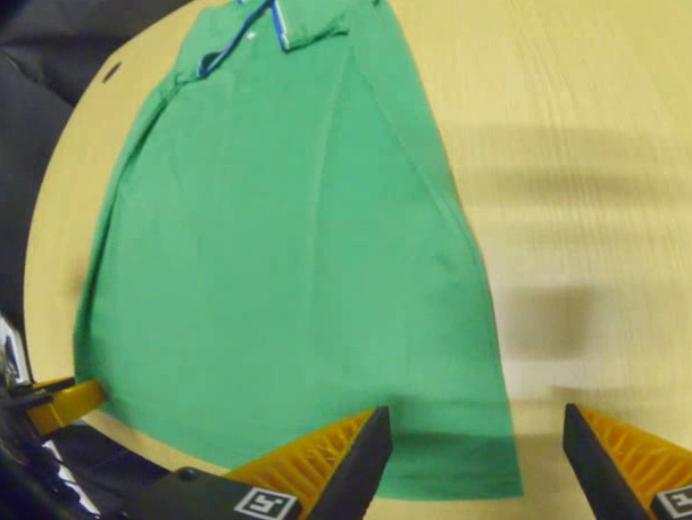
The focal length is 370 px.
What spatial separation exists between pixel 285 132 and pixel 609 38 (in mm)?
239

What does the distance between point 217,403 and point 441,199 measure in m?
0.198

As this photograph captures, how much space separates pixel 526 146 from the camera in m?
0.167

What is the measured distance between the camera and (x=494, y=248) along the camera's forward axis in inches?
6.40

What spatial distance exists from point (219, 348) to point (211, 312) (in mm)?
26

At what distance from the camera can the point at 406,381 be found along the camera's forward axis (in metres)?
0.168

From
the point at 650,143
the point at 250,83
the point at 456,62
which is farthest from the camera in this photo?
the point at 250,83

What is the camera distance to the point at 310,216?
20.8 centimetres

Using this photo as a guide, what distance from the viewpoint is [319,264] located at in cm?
19.9

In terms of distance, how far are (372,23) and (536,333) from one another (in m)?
0.280

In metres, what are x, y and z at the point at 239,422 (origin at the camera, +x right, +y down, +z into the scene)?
(-0.076, 0.112, 0.205)

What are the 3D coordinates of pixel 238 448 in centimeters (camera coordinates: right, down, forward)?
(-8.2, 13.3, 20.3)

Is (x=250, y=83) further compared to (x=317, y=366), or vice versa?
(x=250, y=83)

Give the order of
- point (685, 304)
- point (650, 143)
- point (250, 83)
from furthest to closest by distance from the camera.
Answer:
point (250, 83), point (650, 143), point (685, 304)

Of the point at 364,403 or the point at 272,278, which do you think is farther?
the point at 272,278

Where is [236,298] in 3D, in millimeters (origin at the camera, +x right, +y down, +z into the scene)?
(-69, 26, 219)

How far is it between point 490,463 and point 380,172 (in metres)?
0.183

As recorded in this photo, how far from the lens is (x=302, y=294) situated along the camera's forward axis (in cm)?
20.0

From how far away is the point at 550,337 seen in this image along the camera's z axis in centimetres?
14.3

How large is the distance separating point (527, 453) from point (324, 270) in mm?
148

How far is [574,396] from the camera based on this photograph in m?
0.133

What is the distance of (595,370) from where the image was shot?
0.429 ft

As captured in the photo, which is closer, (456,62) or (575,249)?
(575,249)
